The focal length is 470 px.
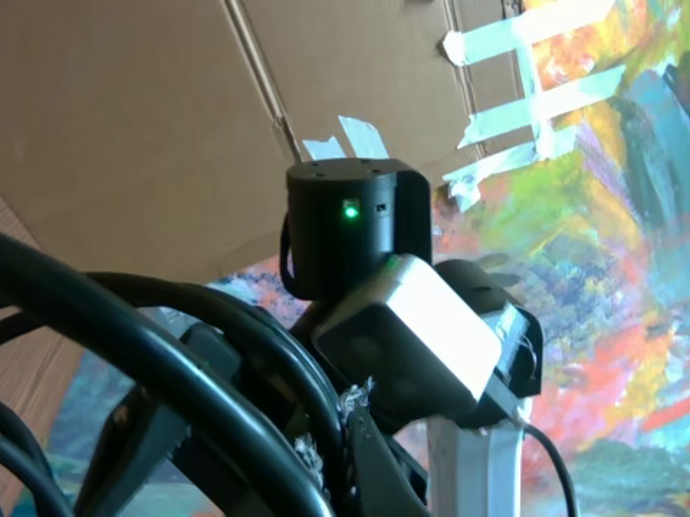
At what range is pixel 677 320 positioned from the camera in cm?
112.5

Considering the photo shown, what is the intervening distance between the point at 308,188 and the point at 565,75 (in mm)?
752

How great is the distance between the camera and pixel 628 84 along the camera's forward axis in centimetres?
82.8

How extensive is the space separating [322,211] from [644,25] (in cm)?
84.8

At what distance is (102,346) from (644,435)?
159.7 centimetres

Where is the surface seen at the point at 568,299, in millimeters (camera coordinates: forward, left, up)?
(1033, -494, -91)

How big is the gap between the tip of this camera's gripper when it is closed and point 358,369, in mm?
67

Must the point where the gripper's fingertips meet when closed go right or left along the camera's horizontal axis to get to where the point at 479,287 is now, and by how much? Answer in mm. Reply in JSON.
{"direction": "right", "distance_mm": 78}

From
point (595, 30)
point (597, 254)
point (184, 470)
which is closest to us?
point (184, 470)

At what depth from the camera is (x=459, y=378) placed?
14.3cm

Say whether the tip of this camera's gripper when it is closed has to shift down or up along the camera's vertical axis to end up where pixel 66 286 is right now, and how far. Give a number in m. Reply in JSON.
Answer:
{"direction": "up", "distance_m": 0.030}

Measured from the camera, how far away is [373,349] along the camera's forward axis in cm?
15.3

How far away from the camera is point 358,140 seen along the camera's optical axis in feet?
2.526

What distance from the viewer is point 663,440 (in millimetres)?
1327

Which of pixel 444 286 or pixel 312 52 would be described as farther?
pixel 312 52

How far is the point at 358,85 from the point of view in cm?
73.1

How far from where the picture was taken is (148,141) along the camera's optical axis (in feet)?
2.286

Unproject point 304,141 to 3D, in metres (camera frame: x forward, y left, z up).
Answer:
(0.751, 0.066, 0.188)

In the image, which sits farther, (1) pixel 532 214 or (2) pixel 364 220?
(1) pixel 532 214

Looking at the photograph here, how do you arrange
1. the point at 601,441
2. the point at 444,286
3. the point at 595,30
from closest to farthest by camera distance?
the point at 444,286
the point at 595,30
the point at 601,441

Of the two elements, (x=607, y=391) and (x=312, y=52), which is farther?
(x=607, y=391)

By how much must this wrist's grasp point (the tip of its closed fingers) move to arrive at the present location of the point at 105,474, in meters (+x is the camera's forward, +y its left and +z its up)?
(0.052, 0.075, -0.035)

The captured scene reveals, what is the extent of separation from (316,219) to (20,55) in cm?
62.6

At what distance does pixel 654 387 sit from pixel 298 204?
1.342 meters

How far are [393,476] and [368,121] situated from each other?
2.432ft

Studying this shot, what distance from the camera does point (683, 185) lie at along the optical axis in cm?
95.1

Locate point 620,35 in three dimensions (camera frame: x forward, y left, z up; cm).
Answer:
(78.5, -46.5, 37.7)
